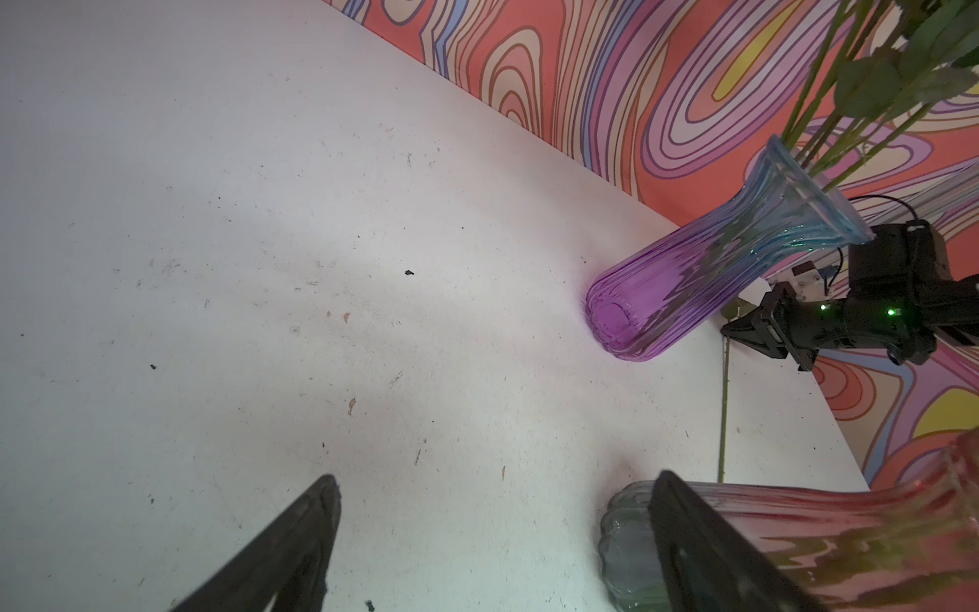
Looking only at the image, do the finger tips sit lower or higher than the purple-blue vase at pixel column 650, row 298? In the image, the finger tips appear lower than the purple-blue vase at pixel column 650, row 298.
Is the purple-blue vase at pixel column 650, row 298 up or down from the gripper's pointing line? It's down.
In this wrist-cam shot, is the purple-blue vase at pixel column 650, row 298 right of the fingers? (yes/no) Yes.
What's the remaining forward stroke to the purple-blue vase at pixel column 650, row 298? I'd say 0.241 m.
